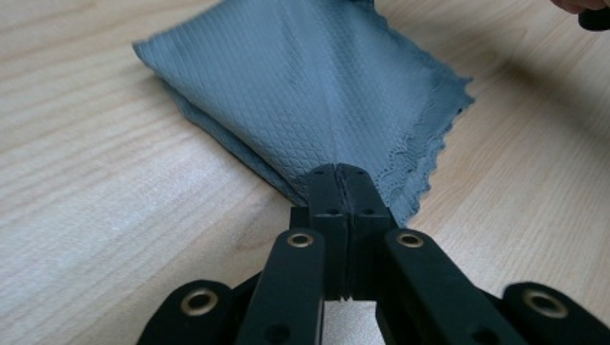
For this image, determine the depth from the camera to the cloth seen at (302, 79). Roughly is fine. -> ~12 centimeters
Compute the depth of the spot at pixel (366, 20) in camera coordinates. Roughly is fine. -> ~17 centimeters
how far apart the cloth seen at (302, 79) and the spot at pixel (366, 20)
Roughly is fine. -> ~8 centimeters
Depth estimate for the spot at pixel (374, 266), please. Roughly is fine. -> ~8 centimeters
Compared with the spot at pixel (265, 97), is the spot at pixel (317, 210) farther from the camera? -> Nope
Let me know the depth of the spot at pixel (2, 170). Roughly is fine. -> ~10 centimeters
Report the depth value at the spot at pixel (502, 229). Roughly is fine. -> ~14 centimeters
